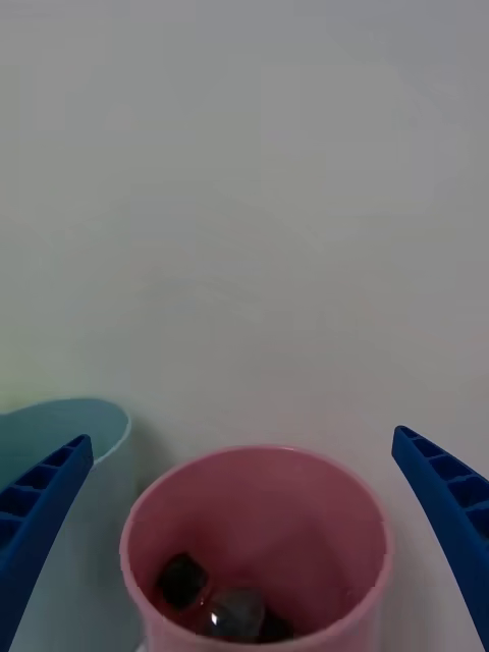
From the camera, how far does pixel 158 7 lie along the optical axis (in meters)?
0.303

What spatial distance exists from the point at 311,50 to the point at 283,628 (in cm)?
43.7

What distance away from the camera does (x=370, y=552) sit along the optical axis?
0.259m

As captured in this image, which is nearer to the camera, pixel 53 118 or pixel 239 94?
pixel 239 94

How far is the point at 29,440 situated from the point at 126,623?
0.682 feet

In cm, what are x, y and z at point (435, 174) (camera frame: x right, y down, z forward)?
(12.3, -9.7, 25.0)

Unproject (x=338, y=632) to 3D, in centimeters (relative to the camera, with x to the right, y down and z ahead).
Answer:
(4.5, 14.0, 18.2)

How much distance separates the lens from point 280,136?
0.944 ft

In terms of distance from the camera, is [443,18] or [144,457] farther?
[144,457]

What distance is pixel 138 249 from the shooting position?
37.2cm

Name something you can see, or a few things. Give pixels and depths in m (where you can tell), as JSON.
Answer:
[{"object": "pink bin", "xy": [255, 540], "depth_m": 0.333}, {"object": "bottle", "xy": [220, 602]}]

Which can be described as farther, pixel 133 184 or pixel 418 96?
pixel 133 184

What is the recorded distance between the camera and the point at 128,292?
0.392m

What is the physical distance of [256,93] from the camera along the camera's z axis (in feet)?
0.944

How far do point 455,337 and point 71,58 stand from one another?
39.1 centimetres

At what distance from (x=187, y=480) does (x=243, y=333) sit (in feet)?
0.415

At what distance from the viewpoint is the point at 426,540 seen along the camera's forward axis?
0.322 m

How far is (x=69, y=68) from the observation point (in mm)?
353
